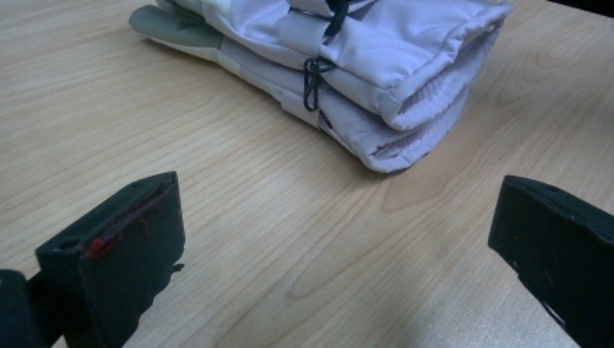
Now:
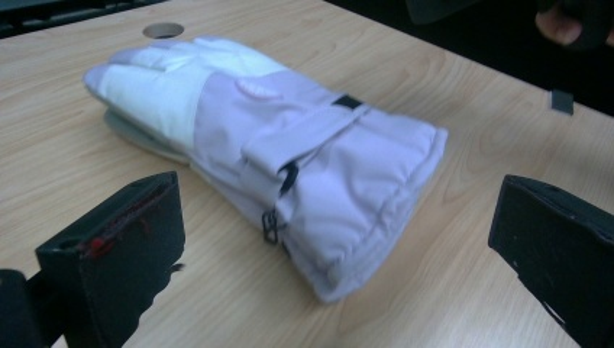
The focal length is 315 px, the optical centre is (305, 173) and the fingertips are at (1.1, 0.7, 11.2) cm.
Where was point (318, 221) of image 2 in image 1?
[371, 48]
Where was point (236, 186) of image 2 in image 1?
[273, 48]
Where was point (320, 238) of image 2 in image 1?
[374, 61]
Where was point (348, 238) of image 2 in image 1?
[407, 60]
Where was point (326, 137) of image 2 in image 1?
out of view
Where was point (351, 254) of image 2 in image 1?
[411, 73]
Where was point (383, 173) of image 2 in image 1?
[444, 15]
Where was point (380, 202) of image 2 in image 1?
[442, 35]
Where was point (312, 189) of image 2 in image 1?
[362, 27]
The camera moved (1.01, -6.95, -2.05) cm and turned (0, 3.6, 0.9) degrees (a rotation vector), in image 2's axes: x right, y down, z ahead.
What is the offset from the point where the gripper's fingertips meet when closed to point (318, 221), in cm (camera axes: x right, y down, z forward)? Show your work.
Match in image 1: (371, 48)
Lens distortion: small
Corrected for the turn = (371, 48) rotated by (0, -3.6, -0.9) degrees = (349, 49)
Shift in y = 49 - 221 = -172 px
Pixels from centre = 49 - 173 = -124 px
Depth = (focal length * move down - pixels from centre * move ahead) / shift = (315 * (-6.95) - (-124) * (-2.05)) / (-172) = (-2189.25 - 254.2) / (-172) = -2443.45 / (-172) = 14.2 cm
Right of the camera = (x - centre x) * depth / focal length = (318 - 305) * 14.2 / 315 = 0.6 cm
Down from the camera = (y - centre y) * depth / focal length = (221 - 173) * 14.2 / 315 = 2.2 cm
Offset = (right, down, depth) - fingertips = (0.6, 2.2, 14.2) - (1.1, 0.7, 11.2) = (-0.5, 1.5, 3.0) cm
Between the fingers? no
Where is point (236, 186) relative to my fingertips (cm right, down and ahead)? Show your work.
Match in image 1: (273, 48)
Lens distortion: small
Corrected for the turn = (273, 48) rotated by (0, -3.6, -0.9) degrees = (251, 48)
Shift in y = 48 - 186 = -138 px
Pixels from centre = 48 - 173 = -125 px
Depth = (focal length * move down - pixels from centre * move ahead) / shift = (315 * (-6.95) - (-125) * (-2.05)) / (-138) = (-2189.25 - 256.25) / (-138) = -2445.5 / (-138) = 17.7 cm
Right of the camera = (x - centre x) * depth / focal length = (236 - 305) * 17.7 / 315 = -3.9 cm
Down from the camera = (y - centre y) * depth / focal length = (186 - 173) * 17.7 / 315 = 0.7 cm
Offset = (right, down, depth) - fingertips = (-3.9, 0.7, 17.7) - (1.1, 0.7, 11.2) = (-5.0, 0.0, 6.5) cm
Between the fingers? no
